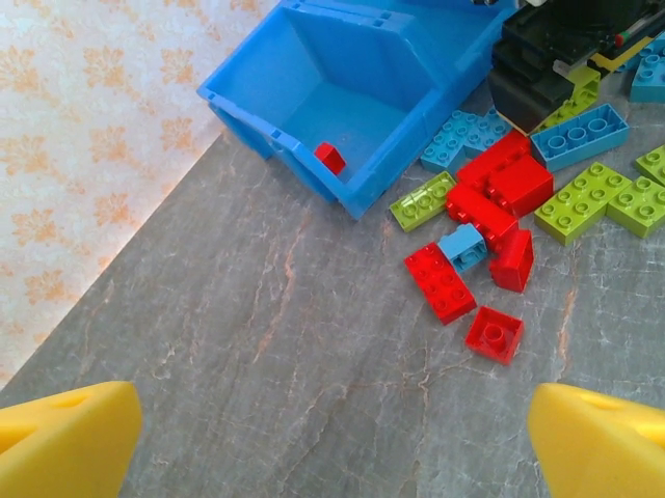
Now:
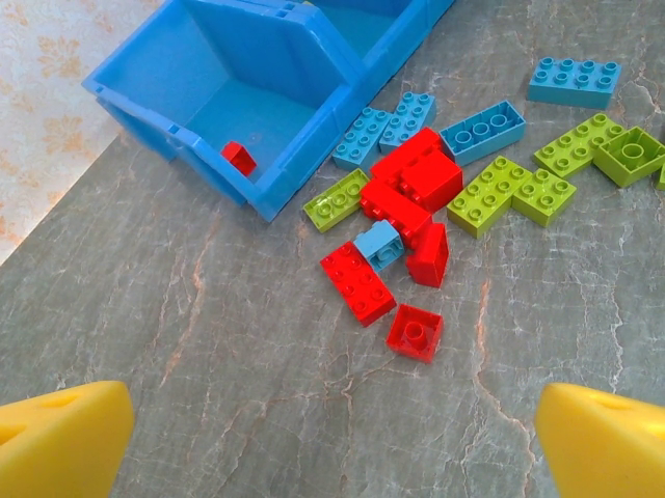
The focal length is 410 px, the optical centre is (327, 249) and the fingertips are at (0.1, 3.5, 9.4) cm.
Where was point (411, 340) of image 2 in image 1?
[490, 341]
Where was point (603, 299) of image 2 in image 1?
out of view
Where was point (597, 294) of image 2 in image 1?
out of view
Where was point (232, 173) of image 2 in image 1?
[324, 173]
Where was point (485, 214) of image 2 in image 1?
[576, 222]
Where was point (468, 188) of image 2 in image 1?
[558, 195]
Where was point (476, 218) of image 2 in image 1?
[565, 225]
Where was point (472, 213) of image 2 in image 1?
[561, 220]
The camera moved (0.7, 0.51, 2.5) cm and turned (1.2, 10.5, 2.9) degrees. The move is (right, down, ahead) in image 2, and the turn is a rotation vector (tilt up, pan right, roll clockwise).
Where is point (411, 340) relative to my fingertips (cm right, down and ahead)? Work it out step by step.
Match in image 1: (490, 341)
Lens distortion: small
Corrected for the turn = (490, 341) rotated by (-1.2, -10.5, -2.9) degrees = (413, 339)
Disparity in x = 413 - 411 = 2 px, too small to triangulate
Depth ≈ 28.4 cm
Right of the camera = (x - centre x) * depth / focal length = (411 - 327) * 28.4 / 410 = 5.8 cm
Down from the camera = (y - centre y) * depth / focal length = (340 - 249) * 28.4 / 410 = 6.3 cm
Offset = (right, down, depth) - fingertips = (5.8, 6.3, 28.4) - (0.1, 3.5, 9.4) = (5.7, 2.8, 19.0) cm
Is that point where the fingertips would close? no
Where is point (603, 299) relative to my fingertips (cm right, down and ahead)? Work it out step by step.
Match in image 1: out of view, so can't triangulate
Depth ≈ 27.8 cm
Right of the camera ≈ 18.9 cm
Down from the camera ≈ 3.4 cm
Offset = (right, down, depth) - fingertips = (18.9, 3.4, 27.8) - (0.1, 3.5, 9.4) = (18.8, -0.1, 18.4) cm
Is that point where the fingertips would close? no
